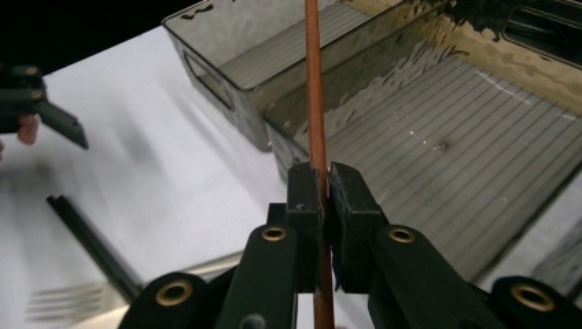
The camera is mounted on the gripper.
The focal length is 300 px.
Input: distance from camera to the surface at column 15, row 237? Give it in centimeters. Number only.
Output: 25.6
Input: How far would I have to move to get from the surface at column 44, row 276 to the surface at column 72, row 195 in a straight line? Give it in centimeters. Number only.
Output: 7.4
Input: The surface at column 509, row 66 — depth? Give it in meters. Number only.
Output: 0.294
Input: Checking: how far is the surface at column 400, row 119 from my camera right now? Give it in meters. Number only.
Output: 0.283
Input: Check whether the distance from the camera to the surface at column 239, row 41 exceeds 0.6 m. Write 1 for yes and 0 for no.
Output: 0
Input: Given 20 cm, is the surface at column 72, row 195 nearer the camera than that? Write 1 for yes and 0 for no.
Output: 0
